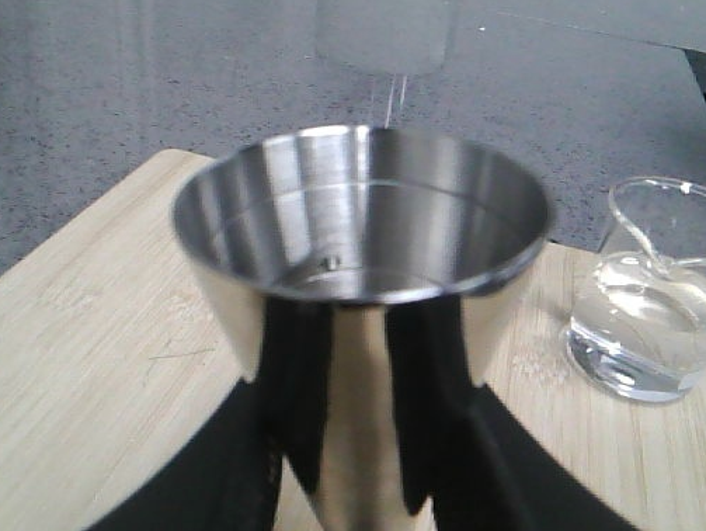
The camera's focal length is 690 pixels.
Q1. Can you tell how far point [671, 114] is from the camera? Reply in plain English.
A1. Relative to the camera, point [671, 114] sits at a depth of 0.513m.

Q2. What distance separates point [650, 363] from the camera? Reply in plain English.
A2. By my estimate, point [650, 363] is 0.230m from the camera.

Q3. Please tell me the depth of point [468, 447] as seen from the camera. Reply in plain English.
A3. In camera coordinates, point [468, 447] has a depth of 0.093m.

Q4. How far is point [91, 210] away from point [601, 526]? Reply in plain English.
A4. Straight-line distance, point [91, 210] to point [601, 526]: 0.254m.

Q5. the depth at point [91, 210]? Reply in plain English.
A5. The camera's distance to point [91, 210] comes out to 0.285m.

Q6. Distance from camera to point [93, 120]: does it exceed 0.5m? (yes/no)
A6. No.

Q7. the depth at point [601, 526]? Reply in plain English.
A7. Point [601, 526] sits 0.073m from the camera.

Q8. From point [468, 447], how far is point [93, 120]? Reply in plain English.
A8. From point [468, 447] to point [93, 120] it is 0.355m.

